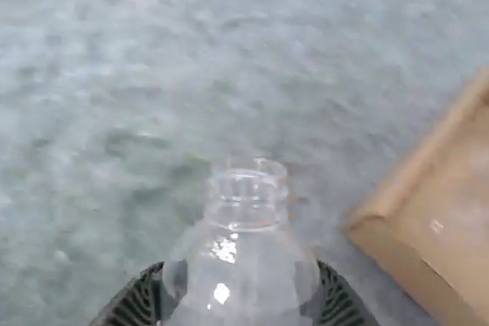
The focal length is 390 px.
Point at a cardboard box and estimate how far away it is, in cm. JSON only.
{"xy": [445, 226], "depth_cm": 28.0}
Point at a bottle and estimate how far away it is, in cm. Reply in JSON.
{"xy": [241, 292], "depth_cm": 10.9}
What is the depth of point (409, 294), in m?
0.244
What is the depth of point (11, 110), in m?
0.242
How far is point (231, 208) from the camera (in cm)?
11.4
